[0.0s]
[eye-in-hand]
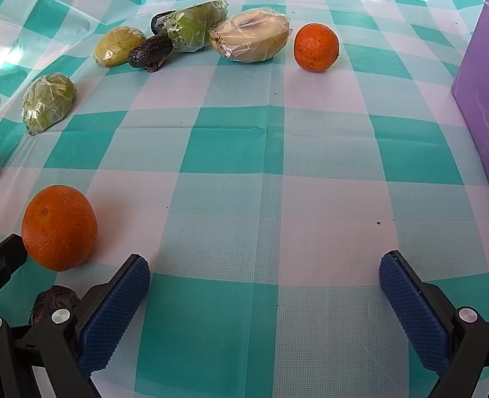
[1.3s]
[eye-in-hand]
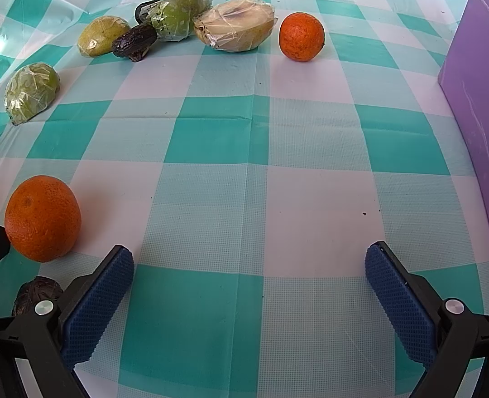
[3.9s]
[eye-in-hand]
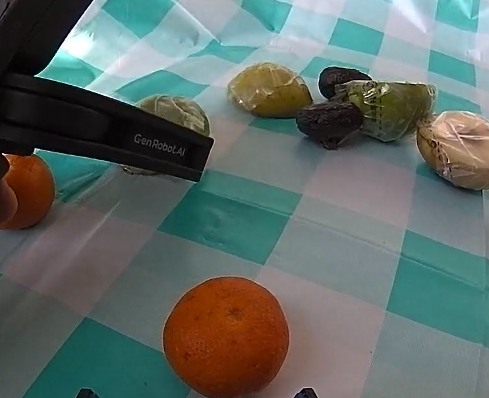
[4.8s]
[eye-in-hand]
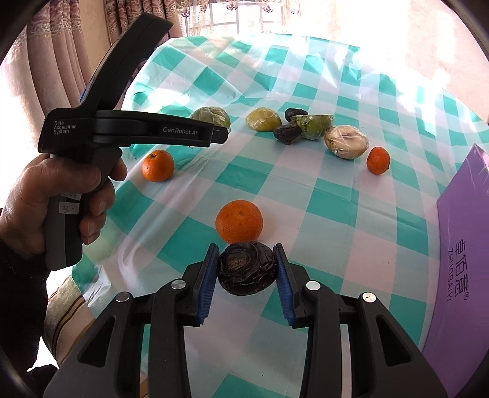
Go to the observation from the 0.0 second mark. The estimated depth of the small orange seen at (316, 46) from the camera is 0.169 meters.
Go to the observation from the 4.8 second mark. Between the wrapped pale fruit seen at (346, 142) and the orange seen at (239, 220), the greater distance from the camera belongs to the wrapped pale fruit.
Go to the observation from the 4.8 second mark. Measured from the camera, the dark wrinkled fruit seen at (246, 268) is 0.099 meters away.
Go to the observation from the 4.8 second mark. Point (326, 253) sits 0.157 meters from the camera.
